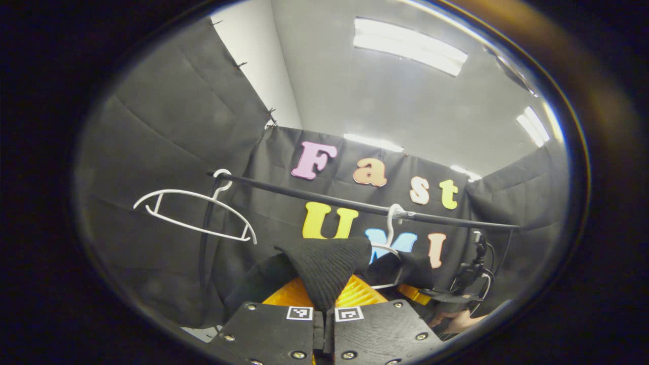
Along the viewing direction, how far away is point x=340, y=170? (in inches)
The camera is 46.4in from point x=340, y=170.
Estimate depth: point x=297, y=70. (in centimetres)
That's 201.9cm.
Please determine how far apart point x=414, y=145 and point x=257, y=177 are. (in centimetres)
approx 300.3cm
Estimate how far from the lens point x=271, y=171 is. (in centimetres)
I'd say 118.6cm.
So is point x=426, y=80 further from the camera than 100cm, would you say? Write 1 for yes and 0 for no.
1
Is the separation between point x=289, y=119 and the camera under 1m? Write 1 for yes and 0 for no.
0
